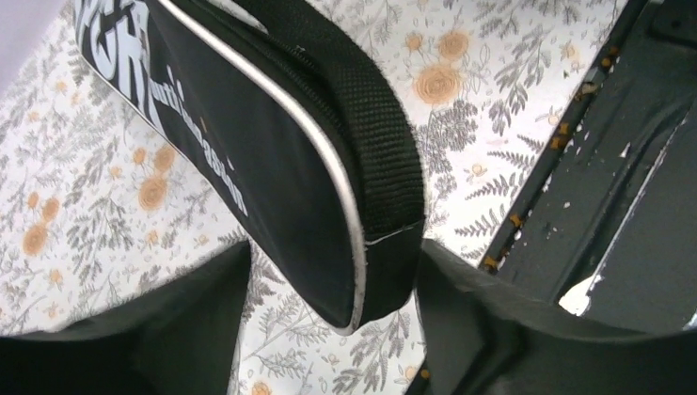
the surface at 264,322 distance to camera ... 36.4 cm
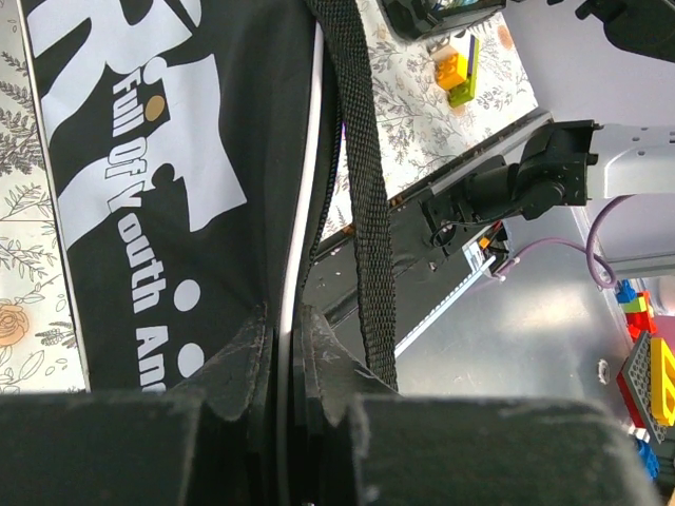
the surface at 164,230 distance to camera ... 16.5 cm
